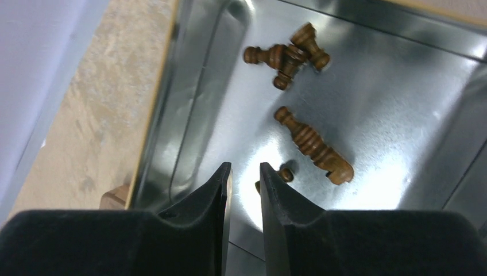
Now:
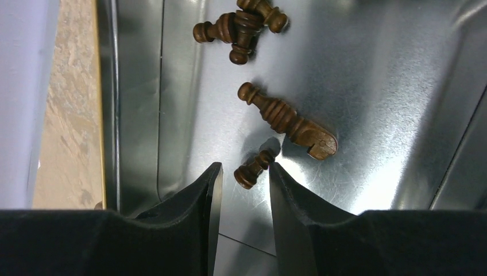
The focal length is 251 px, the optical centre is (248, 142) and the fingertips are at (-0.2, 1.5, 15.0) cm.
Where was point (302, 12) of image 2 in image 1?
[342, 56]
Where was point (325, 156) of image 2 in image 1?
[341, 182]
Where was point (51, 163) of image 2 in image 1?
[58, 145]
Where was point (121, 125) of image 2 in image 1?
[161, 123]
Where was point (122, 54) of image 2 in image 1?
[179, 60]
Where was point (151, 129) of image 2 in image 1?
[180, 130]
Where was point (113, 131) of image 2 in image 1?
[153, 128]
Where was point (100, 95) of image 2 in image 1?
[154, 94]
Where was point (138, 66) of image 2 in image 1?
[186, 72]
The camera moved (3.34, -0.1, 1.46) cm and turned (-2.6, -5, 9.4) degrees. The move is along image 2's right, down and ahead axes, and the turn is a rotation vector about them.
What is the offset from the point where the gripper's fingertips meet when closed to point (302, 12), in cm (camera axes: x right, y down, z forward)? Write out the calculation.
In image 1: (342, 56)
Lens distortion: small
Corrected for the turn = (342, 56) rotated by (2.6, 5, -9.4) degrees = (352, 23)
Parallax in x = 352 - 302 = 50 px
Pixels from centre = 352 - 248 = 104 px
Depth = (focal length * move right - pixels from centre * move ahead) / parallax = (251 * 3.34 - 104 * 1.46) / 50 = (838.34 - 151.84) / 50 = 686.5 / 50 = 13.7 cm
Right of the camera = (x - centre x) * depth / focal length = (302 - 248) * 13.7 / 251 = 2.9 cm
Down from the camera = (y - centre y) * depth / focal length = (12 - 142) * 13.7 / 251 = -7.1 cm
Offset = (right, down, depth) - fingertips = (2.9, -7.1, 13.7) - (-0.2, 1.5, 15.0) = (3.1, -8.6, -1.3) cm
Between the fingers? no
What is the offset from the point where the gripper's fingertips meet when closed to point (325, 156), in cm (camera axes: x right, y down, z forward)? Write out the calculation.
In image 1: (341, 182)
Lens distortion: small
Corrected for the turn = (341, 182) rotated by (2.6, 5, -9.4) degrees = (371, 154)
Parallax in x = 371 - 325 = 46 px
Pixels from centre = 371 - 248 = 123 px
Depth = (focal length * move right - pixels from centre * move ahead) / parallax = (251 * 3.34 - 123 * 1.46) / 46 = (838.34 - 179.58) / 46 = 658.76 / 46 = 14.3 cm
Right of the camera = (x - centre x) * depth / focal length = (325 - 248) * 14.3 / 251 = 4.4 cm
Down from the camera = (y - centre y) * depth / focal length = (156 - 142) * 14.3 / 251 = 0.8 cm
Offset = (right, down, depth) - fingertips = (4.4, 0.8, 14.3) - (-0.2, 1.5, 15.0) = (4.6, -0.7, -0.7) cm
Between the fingers? maybe
